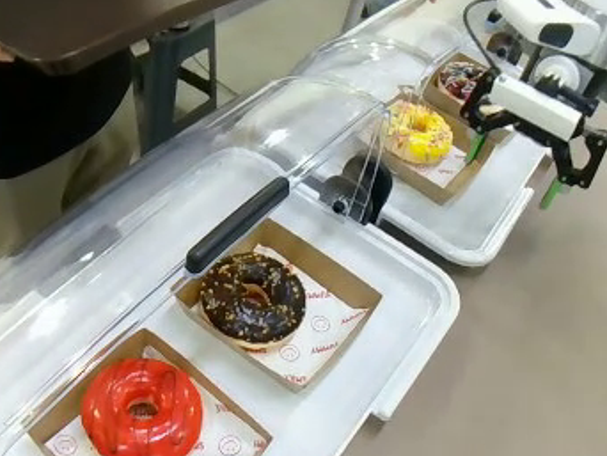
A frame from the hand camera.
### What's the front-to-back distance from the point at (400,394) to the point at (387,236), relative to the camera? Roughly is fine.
0.14 m.

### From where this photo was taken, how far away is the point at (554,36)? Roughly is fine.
0.48 m.

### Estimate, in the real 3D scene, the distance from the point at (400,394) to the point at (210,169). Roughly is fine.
0.32 m.

